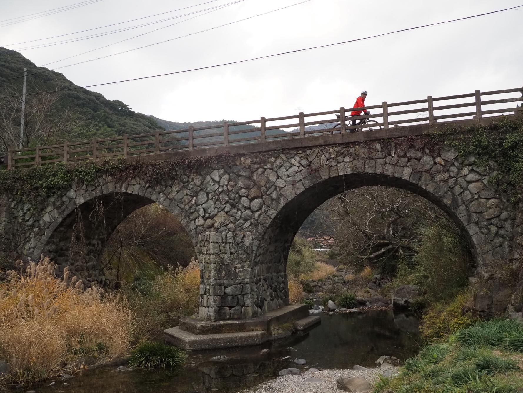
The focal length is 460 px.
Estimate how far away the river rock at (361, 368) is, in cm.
935.2
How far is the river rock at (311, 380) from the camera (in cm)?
850.8
